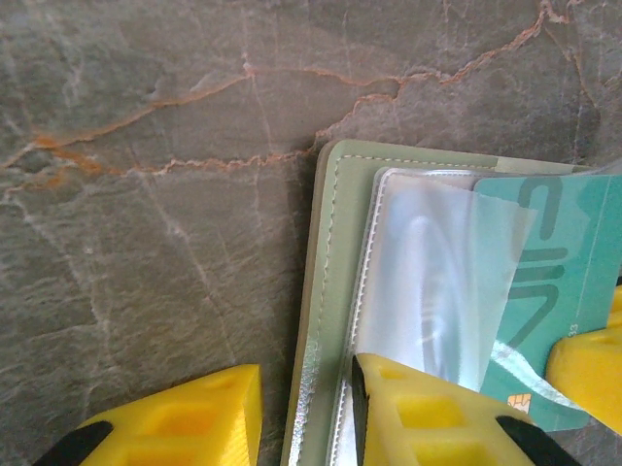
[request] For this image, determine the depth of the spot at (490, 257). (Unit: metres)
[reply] 0.104 m
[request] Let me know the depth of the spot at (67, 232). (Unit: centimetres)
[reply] 6.5 cm
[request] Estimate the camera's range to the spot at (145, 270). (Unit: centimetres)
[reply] 7.3 cm
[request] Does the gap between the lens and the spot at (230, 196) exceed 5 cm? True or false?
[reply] true
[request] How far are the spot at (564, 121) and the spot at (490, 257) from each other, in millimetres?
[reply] 57 mm
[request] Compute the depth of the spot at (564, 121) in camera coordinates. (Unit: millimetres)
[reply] 123 mm
